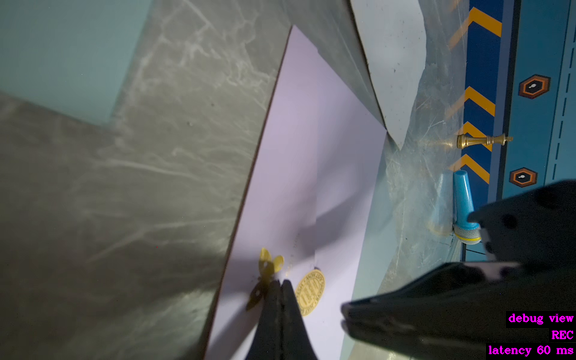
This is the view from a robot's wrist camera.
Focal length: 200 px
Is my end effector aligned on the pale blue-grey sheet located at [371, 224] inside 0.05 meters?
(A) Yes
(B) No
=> (B) No
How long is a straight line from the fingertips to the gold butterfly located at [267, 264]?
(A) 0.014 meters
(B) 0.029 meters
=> (A) 0.014 meters
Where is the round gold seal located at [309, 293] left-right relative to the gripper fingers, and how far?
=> Right: 0.016 meters
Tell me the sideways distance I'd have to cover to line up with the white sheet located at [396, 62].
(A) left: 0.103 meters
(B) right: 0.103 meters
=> (B) right: 0.103 meters
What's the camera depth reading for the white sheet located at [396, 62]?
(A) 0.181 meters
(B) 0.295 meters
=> (A) 0.181 meters
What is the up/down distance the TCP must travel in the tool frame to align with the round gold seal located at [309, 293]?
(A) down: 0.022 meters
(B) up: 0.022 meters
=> (A) down: 0.022 meters
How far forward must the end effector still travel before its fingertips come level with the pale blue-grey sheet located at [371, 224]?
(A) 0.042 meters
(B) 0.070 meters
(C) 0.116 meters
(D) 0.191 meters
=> (B) 0.070 meters
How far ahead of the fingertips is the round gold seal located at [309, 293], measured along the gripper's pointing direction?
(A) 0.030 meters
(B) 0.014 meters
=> (B) 0.014 meters
